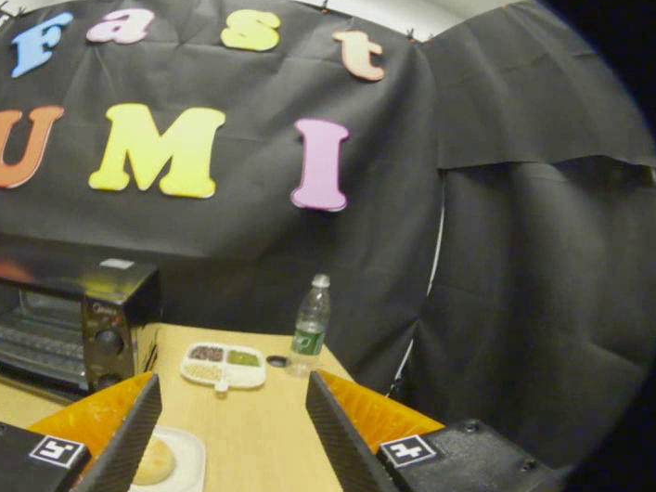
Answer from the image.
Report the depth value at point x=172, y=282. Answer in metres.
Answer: Looks like 0.714 metres.
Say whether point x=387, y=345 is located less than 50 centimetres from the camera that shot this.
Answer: no
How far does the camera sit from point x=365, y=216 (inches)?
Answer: I'd say 36.7 inches.
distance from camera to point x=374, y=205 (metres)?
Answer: Close to 0.945 metres.
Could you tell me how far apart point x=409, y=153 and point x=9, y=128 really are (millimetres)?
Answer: It comes to 1343 millimetres.
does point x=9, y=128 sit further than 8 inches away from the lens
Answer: yes
